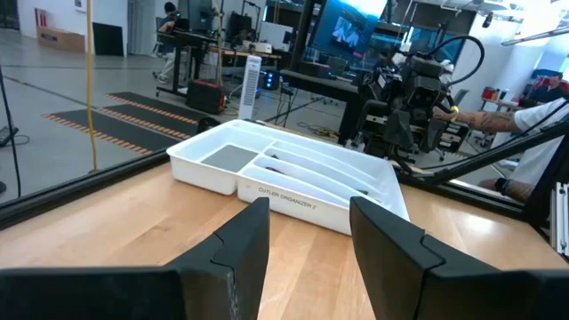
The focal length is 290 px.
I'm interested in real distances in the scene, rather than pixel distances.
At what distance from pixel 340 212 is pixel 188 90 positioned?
12.693 feet

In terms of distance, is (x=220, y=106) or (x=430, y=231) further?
(x=220, y=106)

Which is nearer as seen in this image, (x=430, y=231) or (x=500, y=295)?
(x=500, y=295)

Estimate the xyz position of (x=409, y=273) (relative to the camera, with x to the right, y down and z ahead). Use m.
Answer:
(0.028, 0.026, 0.066)

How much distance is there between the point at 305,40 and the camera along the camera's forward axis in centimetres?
127.3

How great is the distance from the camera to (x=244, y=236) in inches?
2.83

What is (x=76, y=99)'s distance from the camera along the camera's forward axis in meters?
3.265

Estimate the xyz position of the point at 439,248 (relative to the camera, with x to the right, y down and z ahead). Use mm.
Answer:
(36, 20, 67)

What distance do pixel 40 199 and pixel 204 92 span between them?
3712 millimetres

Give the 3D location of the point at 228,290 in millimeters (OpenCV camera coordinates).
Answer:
(-11, 23, 52)

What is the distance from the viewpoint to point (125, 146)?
2425 mm

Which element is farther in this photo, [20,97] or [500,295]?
[20,97]

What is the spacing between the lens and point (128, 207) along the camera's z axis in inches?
15.31

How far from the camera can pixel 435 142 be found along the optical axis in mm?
508

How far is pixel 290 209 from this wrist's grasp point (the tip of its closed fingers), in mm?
326

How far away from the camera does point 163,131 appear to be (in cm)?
290.7

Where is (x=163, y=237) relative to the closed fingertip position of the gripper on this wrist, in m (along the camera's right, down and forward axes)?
(-0.161, 0.072, 0.240)

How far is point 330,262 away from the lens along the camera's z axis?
0.373 meters

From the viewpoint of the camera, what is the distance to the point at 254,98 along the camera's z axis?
3.488 m

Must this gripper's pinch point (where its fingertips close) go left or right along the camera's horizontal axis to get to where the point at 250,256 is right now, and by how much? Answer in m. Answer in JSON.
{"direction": "left", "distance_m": 0.019}

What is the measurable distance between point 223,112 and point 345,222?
146.39 inches

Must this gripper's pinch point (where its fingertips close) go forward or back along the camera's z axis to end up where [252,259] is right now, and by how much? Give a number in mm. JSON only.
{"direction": "back", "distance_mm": 37}

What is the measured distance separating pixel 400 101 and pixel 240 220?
54.6 centimetres

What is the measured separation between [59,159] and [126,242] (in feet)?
7.404

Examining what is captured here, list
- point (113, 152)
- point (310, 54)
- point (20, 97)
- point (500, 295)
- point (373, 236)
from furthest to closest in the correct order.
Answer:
1. point (20, 97)
2. point (113, 152)
3. point (310, 54)
4. point (373, 236)
5. point (500, 295)

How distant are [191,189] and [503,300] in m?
0.464

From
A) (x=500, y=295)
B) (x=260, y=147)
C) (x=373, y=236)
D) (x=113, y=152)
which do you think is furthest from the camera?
(x=113, y=152)
